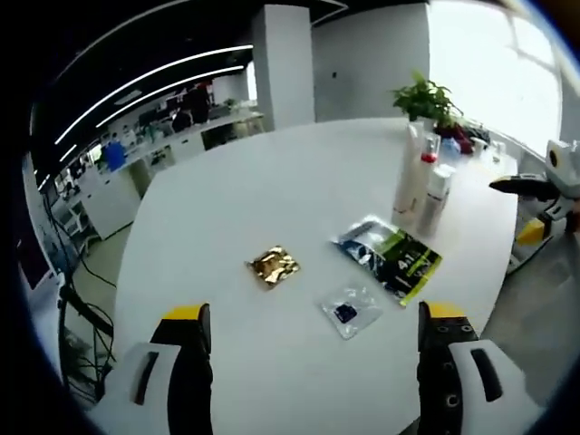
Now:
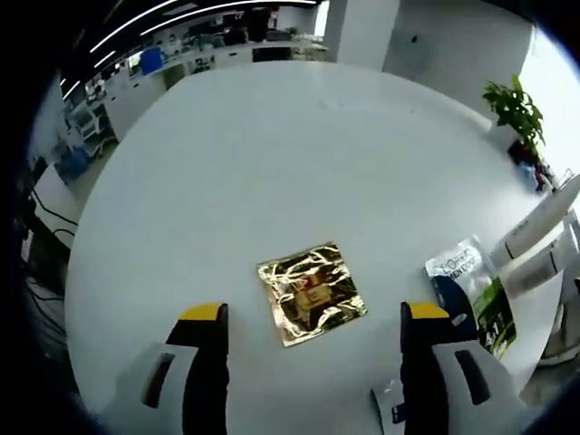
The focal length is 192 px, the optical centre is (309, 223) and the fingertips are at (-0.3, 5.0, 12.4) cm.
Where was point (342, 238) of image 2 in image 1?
[283, 241]
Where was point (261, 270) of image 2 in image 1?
[246, 264]
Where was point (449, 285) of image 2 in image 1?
[351, 243]
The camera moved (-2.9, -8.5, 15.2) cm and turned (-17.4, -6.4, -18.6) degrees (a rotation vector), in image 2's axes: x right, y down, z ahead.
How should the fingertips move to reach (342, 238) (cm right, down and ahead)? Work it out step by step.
In image 1: (283, 241)
Lens distortion: small
Corrected for the turn = (283, 241) rotated by (17.4, 6.4, 18.6) degrees = (309, 177)
Disparity in y = 177 − 238 = -61 px
Pixels from centre = 177 − 223 = -46 px
Depth = (focal length × move down − pixels from centre × move ahead) ÷ disparity = (192 × (-8.5) − (-46) × 15.2) ÷ (-61) = (-1632 − (-699.2)) ÷ (-61) = -932.8 ÷ (-61) = 15.3 cm
Right of the camera = (x − centre x) × depth ÷ focal length = (342 − 309) × 15.3 ÷ 192 = 2.6 cm
Down from the camera = (y − centre y) × depth ÷ focal length = (238 − 223) × 15.3 ÷ 192 = 1.2 cm
Offset = (right, down, depth) − fingertips = (2.6, 1.2, 15.3) − (-0.3, 5.0, 12.4) = (2.9, -3.8, 2.9) cm
Between the fingers? no
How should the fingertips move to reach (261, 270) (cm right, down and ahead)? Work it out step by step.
In image 1: (246, 264)
Lens distortion: small
Corrected for the turn = (246, 264) rotated by (17.4, 6.4, 18.6) degrees = (269, 188)
Disparity in y = 188 − 270 = -82 px
Pixels from centre = 188 − 223 = -35 px
Depth = (focal length × move down − pixels from centre × move ahead) ÷ disparity = (192 × (-8.5) − (-35) × 15.2) ÷ (-82) = (-1632 − (-532)) ÷ (-82) = -1100 ÷ (-82) = 13.4 cm
Right of the camera ≈ -3.5 cm
Down from the camera ≈ 3.4 cm
Offset = (right, down, depth) − fingertips = (-3.5, 3.4, 13.4) − (-0.3, 5.0, 12.4) = (-3.2, -1.6, 1.0) cm
Between the fingers? maybe
